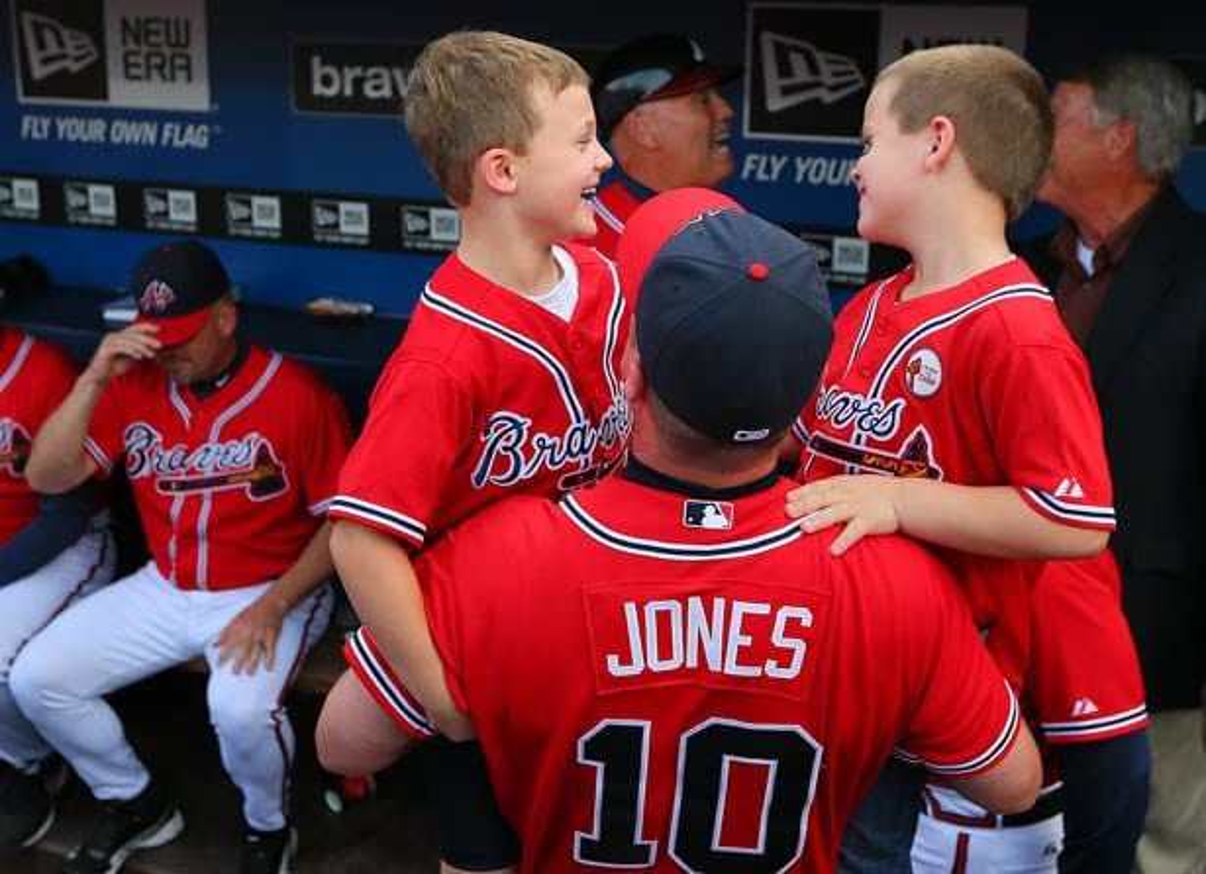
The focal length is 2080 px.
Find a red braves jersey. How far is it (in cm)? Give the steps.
Position in the image: (965, 416)
Opposite edges: (887, 283), (1028, 659)
Apparent size = sqrt((1028 - 887)^2 + (659 - 283)^2) = 402 px
Physical size ≈ 39.4 cm
Depth = focal length * physical size / apparent size = 2080 * 39.4 / 402 = 203.9 cm
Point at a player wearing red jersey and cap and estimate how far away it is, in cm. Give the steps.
Position in the image: (659, 126)
Opposite edges: (612, 257), (685, 38)
Apparent size = sqrt((685 - 612)^2 + (257 - 38)^2) = 231 px
Physical size ≈ 33.9 cm
Depth = focal length * physical size / apparent size = 2080 * 33.9 / 231 = 305.2 cm
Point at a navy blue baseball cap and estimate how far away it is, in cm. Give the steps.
Position in the image: (726, 314)
Opposite edges: (671, 191), (775, 432)
Apparent size = sqrt((775 - 671)^2 + (432 - 191)^2) = 262 px
Physical size ≈ 21.8 cm
Depth = focal length * physical size / apparent size = 2080 * 21.8 / 262 = 173.1 cm
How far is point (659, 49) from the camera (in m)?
3.095
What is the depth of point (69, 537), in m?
3.530
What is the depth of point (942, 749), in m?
1.859
